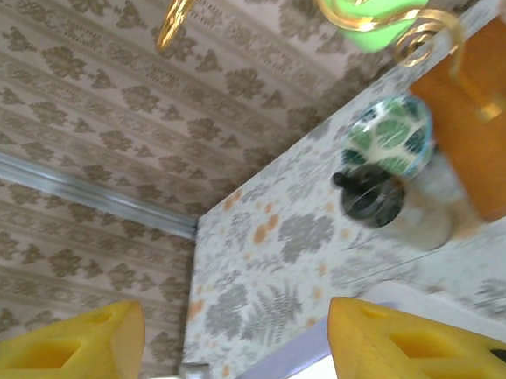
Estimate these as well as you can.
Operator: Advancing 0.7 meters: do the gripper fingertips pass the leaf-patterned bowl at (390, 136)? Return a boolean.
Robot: true
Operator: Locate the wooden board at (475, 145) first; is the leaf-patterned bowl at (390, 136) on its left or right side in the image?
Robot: left
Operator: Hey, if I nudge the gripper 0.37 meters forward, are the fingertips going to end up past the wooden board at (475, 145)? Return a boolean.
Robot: true
